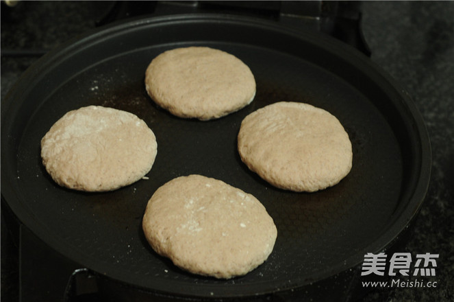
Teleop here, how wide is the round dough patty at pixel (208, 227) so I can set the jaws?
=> To fit around the round dough patty at pixel (208, 227), the fingers should spread 9.2 centimeters.
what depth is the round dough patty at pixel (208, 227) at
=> The distance between the lens and the round dough patty at pixel (208, 227) is 56.3 centimeters.
